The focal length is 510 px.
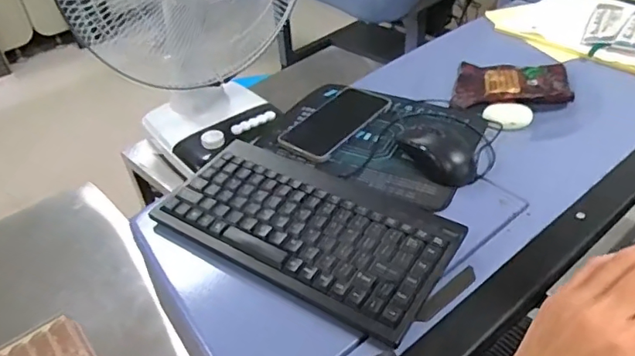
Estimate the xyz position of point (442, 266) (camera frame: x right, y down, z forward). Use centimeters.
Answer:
(11.3, 8.0, 46.5)

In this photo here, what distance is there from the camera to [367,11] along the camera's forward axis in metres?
1.69

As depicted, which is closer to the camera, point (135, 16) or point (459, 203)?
point (459, 203)

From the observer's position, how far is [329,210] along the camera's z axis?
1.726ft

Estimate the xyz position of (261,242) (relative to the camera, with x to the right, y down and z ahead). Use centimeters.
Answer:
(-5.4, 6.3, 50.0)

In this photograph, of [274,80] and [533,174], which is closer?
[533,174]

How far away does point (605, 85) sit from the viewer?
0.74 metres

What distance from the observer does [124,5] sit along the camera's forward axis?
0.91 m

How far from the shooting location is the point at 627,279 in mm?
284

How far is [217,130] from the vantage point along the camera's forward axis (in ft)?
3.47

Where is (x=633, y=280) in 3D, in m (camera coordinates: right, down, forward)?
(0.172, 0.056, 0.281)

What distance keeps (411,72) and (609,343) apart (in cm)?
59.2

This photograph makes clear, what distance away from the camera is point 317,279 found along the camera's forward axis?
46.0 centimetres

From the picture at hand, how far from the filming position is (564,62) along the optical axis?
78.9 cm

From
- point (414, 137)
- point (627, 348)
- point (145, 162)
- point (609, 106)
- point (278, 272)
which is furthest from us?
point (145, 162)

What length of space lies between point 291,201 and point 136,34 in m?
0.60

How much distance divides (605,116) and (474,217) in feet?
0.96

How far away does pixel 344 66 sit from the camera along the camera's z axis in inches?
63.89

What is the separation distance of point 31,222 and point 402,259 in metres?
0.82

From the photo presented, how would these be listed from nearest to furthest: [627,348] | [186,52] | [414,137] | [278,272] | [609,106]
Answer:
[627,348]
[278,272]
[414,137]
[609,106]
[186,52]

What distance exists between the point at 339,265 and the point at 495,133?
0.31 m

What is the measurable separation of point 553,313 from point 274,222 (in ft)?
0.92

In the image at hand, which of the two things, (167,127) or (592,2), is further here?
(167,127)
